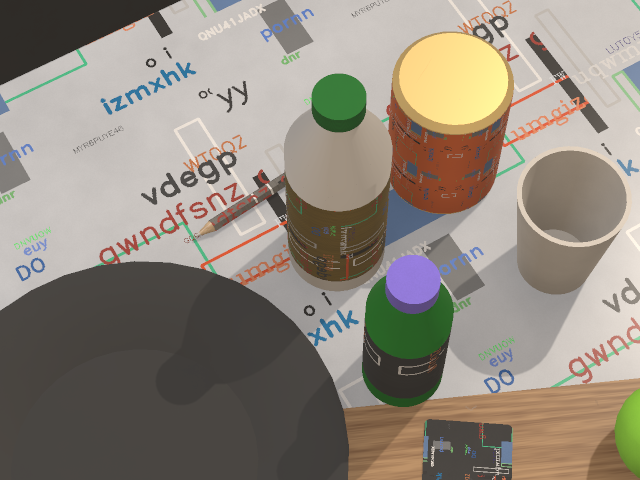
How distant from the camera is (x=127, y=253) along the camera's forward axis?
0.98m

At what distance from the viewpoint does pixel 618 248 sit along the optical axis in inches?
38.66

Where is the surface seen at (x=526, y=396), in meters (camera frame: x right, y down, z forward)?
(0.128, 0.097, 0.935)

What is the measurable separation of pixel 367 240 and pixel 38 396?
225mm

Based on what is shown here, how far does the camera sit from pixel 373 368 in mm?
899

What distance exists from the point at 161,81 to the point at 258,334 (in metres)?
0.21

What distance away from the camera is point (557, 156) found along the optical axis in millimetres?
917

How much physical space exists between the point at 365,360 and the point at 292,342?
5.2 centimetres

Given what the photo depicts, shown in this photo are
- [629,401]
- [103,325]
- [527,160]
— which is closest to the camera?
[629,401]

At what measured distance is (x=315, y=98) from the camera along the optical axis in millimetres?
818

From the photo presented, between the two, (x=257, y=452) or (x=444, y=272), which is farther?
(x=444, y=272)

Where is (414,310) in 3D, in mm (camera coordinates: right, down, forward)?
(52, 39, 827)

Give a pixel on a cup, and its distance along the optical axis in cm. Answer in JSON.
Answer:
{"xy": [568, 212], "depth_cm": 96.6}

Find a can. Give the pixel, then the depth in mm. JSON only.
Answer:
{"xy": [448, 120], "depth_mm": 898}

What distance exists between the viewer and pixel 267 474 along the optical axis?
0.91 metres

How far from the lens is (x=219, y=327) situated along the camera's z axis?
3.098 feet

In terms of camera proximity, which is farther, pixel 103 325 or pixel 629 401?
pixel 103 325

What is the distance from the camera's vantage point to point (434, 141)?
909 millimetres

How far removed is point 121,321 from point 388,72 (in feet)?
0.85
